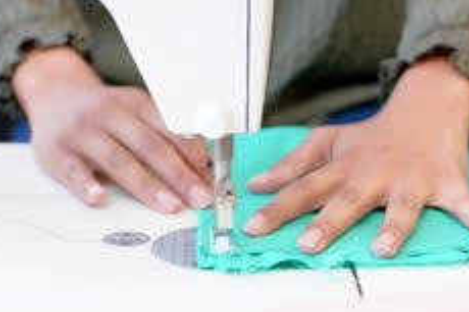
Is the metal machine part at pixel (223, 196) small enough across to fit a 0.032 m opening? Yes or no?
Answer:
yes
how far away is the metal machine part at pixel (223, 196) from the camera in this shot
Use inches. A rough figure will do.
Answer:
The depth is 40 in.
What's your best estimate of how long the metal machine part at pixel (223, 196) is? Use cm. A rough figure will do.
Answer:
I make the metal machine part at pixel (223, 196) about 7 cm.
